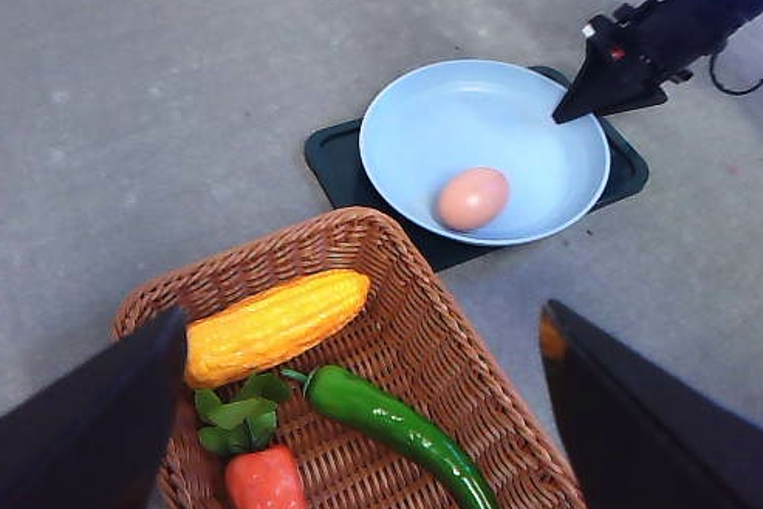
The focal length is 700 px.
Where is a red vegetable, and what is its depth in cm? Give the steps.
Pixel: (265, 486)
Edges: (232, 499), (302, 482)
Span in pixels = √((302 - 232)² + (499 - 482)²) = 72 px
True span ≈ 3.9 cm
Distance = focal length × true span / span in pixels = 700 × 3.9 / 72 = 37.9 cm
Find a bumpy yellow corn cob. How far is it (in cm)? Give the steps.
Pixel: (274, 324)
Edges: (261, 291), (290, 359)
Span in pixels = √((290 - 261)² + (359 - 291)²) = 74 px
True span ≈ 4.7 cm
Distance = focal length × true span / span in pixels = 700 × 4.7 / 74 = 44.5 cm
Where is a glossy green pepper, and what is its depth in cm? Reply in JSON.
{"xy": [393, 433], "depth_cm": 41.8}
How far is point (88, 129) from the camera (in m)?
0.619
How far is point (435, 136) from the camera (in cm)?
63.6
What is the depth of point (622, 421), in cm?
9.4
